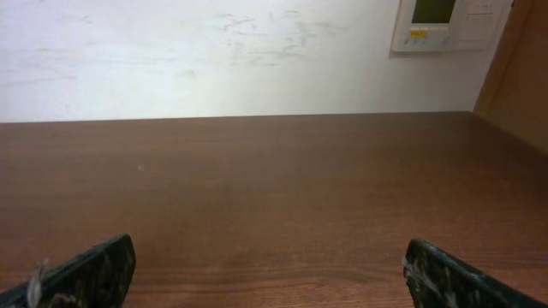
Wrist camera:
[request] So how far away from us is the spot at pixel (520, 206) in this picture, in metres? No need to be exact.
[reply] 0.37 m
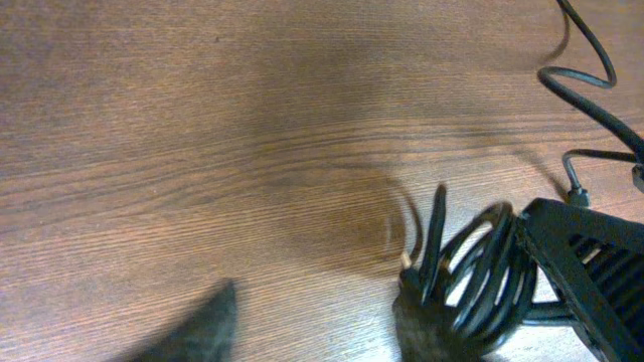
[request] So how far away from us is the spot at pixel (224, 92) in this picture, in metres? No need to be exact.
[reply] 0.22 m
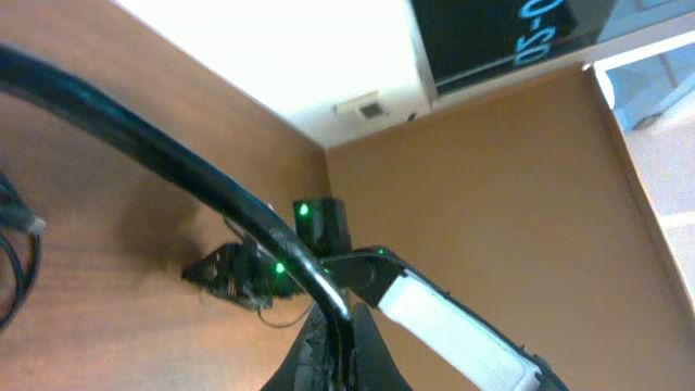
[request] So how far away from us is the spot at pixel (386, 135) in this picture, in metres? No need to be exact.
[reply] 1.13 m
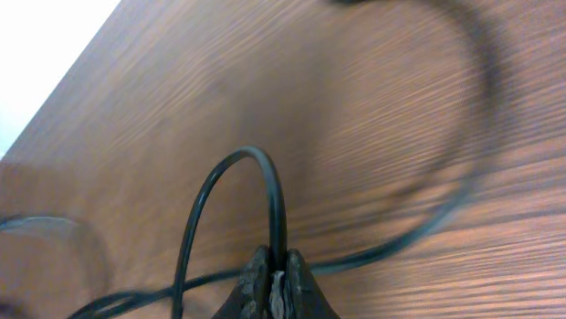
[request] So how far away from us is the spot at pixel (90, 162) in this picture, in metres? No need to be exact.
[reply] 0.42 m
